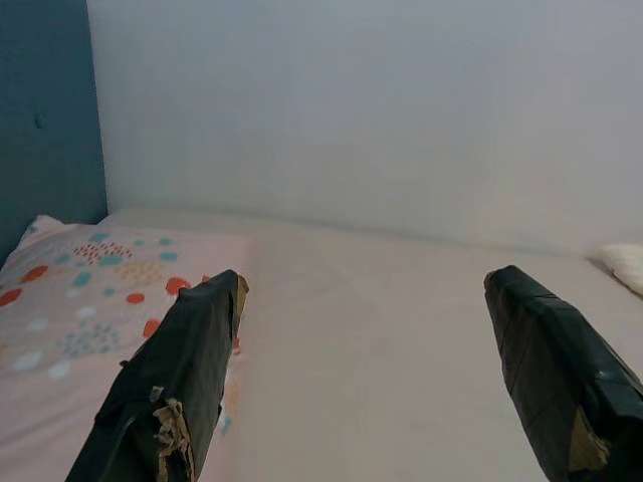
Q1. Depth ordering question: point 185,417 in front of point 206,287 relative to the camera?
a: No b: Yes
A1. b

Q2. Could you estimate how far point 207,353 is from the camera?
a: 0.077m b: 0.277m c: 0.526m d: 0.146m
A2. a

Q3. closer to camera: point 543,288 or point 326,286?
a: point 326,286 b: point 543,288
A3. b

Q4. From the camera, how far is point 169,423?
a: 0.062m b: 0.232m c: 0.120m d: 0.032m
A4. a

